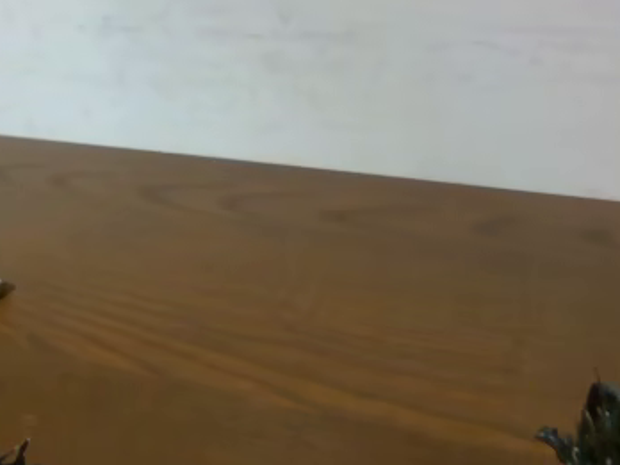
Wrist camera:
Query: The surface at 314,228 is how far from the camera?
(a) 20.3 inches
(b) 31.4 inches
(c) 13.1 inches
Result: a
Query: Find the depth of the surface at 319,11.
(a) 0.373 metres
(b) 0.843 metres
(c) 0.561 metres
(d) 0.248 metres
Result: c
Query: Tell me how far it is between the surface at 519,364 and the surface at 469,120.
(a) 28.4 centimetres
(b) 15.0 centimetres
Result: a
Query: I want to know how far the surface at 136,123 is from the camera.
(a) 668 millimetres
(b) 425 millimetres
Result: a
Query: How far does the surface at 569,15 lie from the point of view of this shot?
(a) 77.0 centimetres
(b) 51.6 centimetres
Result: b
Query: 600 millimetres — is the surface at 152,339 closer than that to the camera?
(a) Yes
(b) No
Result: a
